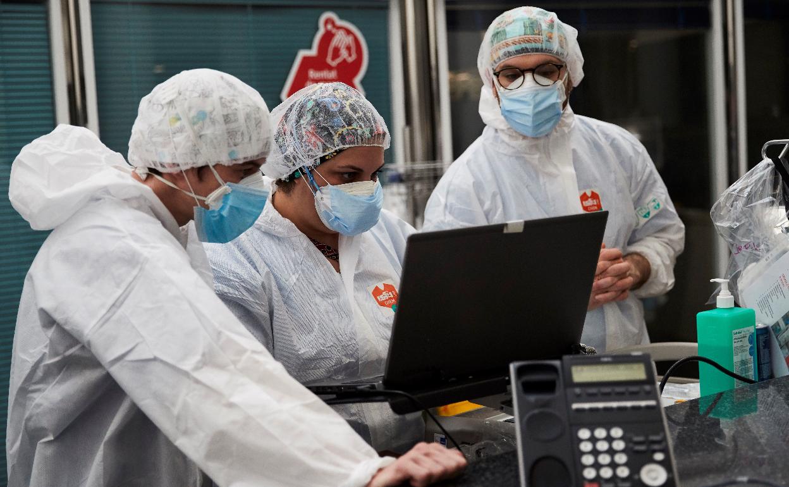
gripper opening for the hand sanitizer bottle - 0.10 m
deeper of the hand sanitizer bottle and the black-framed eyeglasses - the black-framed eyeglasses
the black-framed eyeglasses span - 0.14 m
camera depth of the mask ear loop at (178, 188) - 2.10 m
the hand sanitizer bottle tip-to-tip length - 0.18 m
